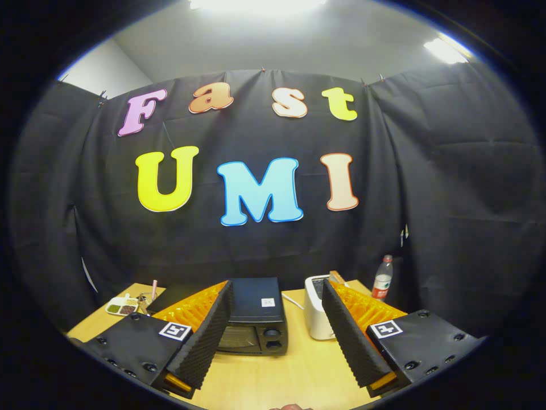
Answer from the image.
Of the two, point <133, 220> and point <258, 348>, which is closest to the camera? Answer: point <258, 348>
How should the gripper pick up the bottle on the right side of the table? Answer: Close the jaws gently around its sides and keep it upright so it doesn't tip or get crushed.
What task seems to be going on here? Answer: The gripper seems to be getting ready to work with the items on the table, though the exact task isn't clear.
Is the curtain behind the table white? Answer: No, it's black.
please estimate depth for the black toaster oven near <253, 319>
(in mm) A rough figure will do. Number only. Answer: 342
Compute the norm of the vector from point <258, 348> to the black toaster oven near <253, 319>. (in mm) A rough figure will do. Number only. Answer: 134
